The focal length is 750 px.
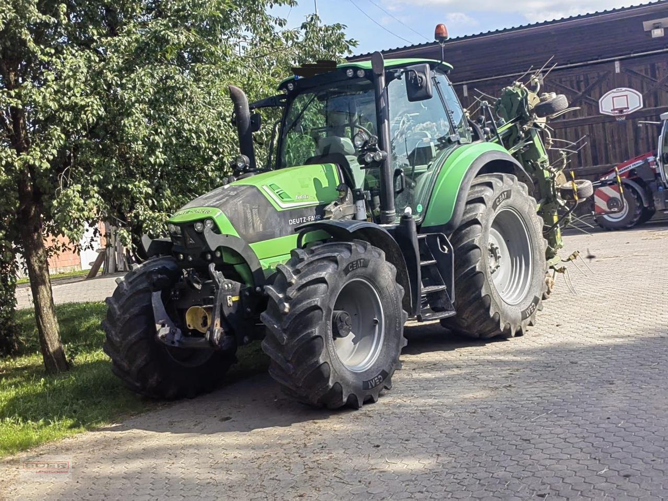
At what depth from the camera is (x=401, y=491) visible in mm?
4012

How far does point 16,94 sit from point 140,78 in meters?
1.18

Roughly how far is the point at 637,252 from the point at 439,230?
756cm

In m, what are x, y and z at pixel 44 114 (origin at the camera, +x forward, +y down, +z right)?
(6.77, -1.23, -2.61)

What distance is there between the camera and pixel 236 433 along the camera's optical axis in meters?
5.39

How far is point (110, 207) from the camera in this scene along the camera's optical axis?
797cm

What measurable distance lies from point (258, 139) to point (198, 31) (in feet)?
4.55

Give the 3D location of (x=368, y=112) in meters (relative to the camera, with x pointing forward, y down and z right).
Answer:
(6.97, -1.28, 0.32)

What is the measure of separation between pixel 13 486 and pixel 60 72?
390 cm

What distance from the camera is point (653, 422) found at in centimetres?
454

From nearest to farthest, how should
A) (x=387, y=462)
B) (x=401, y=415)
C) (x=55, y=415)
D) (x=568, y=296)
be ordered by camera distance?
1. (x=387, y=462)
2. (x=401, y=415)
3. (x=55, y=415)
4. (x=568, y=296)

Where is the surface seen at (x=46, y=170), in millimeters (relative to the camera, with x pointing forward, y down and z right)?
(7387, -788, -2827)

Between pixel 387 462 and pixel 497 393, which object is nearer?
pixel 387 462

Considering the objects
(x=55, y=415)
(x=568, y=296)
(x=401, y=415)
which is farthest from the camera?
(x=568, y=296)

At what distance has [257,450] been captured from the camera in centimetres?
497

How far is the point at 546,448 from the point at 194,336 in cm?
301

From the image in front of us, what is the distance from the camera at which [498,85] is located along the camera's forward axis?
71.9 feet

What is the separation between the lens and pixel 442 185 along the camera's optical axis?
707cm

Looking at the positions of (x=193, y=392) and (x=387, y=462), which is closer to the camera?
(x=387, y=462)

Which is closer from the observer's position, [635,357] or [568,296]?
[635,357]

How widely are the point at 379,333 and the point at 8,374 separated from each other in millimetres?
4868

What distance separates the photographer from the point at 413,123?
23.9 ft

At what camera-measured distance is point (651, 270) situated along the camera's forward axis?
10734 mm
